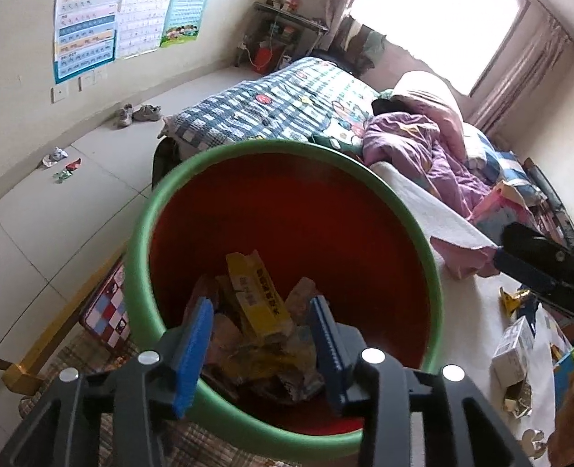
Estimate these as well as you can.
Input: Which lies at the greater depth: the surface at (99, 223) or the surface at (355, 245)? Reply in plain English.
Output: The surface at (99, 223) is farther.
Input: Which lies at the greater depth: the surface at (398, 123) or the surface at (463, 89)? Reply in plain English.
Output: The surface at (463, 89) is farther.
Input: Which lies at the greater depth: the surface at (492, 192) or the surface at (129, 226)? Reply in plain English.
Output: The surface at (129, 226) is farther.
